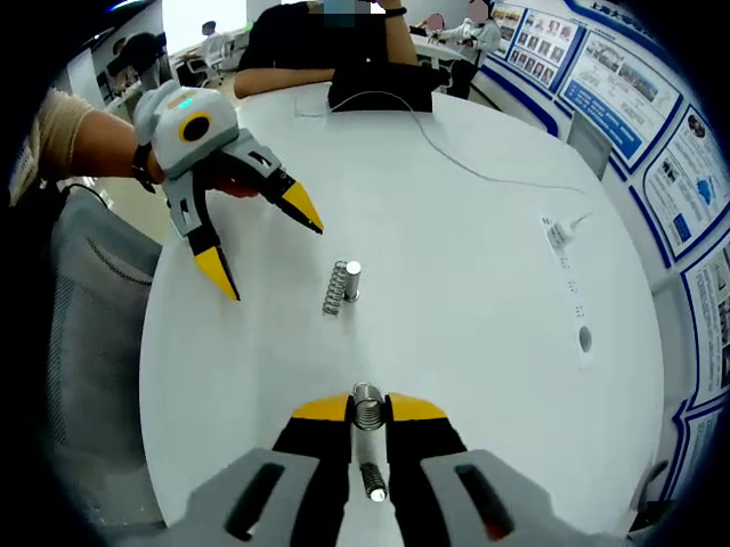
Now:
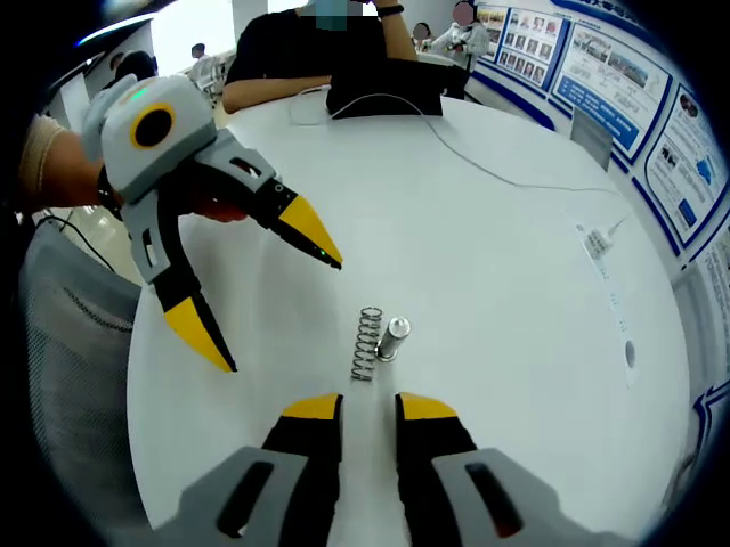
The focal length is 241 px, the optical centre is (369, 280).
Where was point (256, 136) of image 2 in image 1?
[263, 122]
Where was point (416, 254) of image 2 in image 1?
[384, 227]
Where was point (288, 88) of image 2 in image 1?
[294, 79]
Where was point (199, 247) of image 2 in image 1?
[217, 214]
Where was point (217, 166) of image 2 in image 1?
[238, 157]
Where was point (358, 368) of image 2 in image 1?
[328, 303]
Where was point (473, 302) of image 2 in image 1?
[425, 267]
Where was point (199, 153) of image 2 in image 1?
[225, 146]
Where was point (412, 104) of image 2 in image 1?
[404, 101]
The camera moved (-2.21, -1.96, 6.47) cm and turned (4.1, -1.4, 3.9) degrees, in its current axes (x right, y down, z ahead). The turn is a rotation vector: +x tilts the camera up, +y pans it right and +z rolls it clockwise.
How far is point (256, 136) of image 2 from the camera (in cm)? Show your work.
Match in image 1: (263, 122)
Lens distortion: too large to triangulate
Depth ~ 31.7 cm
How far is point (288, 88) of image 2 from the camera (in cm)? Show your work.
Match in image 1: (294, 79)
Lens distortion: too large to triangulate
Depth ~ 40.6 cm
